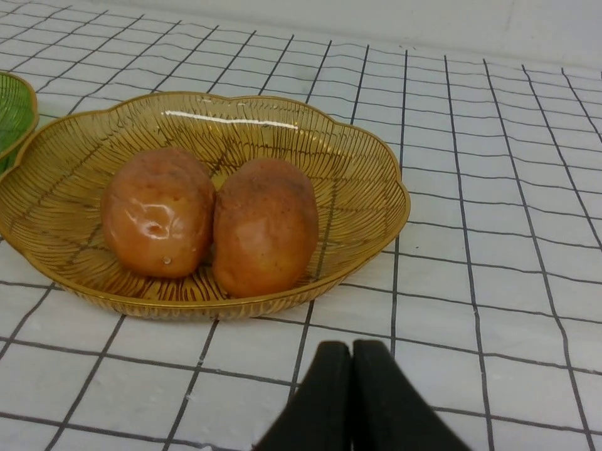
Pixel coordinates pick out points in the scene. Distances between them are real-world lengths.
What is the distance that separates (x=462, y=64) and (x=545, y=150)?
0.695 feet

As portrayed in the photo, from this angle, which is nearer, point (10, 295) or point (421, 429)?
point (421, 429)

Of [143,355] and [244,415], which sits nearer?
[244,415]

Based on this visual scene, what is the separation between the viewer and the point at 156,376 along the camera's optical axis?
0.928 ft

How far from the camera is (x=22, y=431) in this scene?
25.6 centimetres

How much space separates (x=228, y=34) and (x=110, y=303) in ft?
1.605

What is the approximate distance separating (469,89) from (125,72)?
1.186ft

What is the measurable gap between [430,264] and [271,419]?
15.5 cm

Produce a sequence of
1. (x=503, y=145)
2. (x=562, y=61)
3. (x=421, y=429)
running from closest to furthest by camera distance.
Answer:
(x=421, y=429) < (x=503, y=145) < (x=562, y=61)

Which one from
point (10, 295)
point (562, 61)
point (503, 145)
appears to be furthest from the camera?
point (562, 61)

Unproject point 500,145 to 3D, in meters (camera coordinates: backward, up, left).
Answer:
(-0.515, 0.073, -0.183)

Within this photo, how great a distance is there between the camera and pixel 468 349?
12.11 inches

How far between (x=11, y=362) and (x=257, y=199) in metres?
0.144

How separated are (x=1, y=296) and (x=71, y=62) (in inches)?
13.56

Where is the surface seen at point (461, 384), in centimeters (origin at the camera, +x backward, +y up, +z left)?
(-28.8, -8.2, -8.3)

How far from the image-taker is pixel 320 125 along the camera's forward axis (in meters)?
0.447

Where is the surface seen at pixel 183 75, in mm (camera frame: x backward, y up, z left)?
(-585, 151, 118)

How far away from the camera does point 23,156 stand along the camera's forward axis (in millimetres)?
372

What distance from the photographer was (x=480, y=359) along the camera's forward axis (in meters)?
0.303

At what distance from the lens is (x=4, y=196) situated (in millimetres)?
348

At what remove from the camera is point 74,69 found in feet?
1.906

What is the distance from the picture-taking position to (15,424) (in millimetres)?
259
